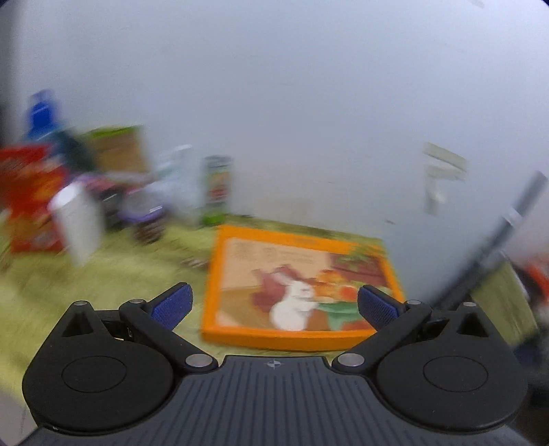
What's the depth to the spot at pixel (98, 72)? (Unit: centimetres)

42.2 centimetres

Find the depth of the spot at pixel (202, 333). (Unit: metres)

0.360 metres

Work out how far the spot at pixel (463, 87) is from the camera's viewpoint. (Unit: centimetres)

45.1 centimetres

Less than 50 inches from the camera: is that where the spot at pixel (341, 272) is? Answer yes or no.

yes

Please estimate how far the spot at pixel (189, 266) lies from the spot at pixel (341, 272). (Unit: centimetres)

31.5 centimetres

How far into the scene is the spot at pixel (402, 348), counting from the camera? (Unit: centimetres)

6.2 centimetres

